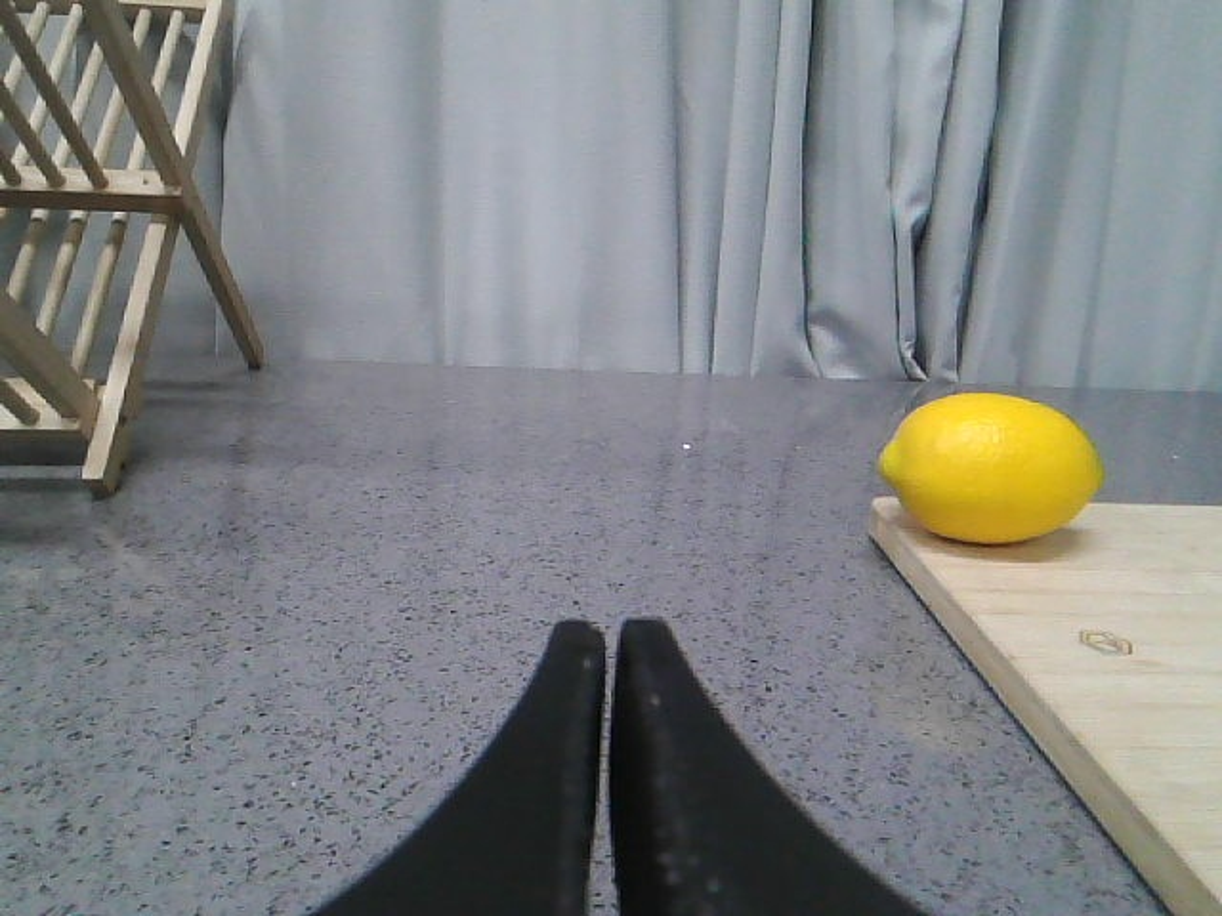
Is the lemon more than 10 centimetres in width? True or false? false
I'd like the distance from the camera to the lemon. 37.7 centimetres
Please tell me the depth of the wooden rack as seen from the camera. 60.5 centimetres
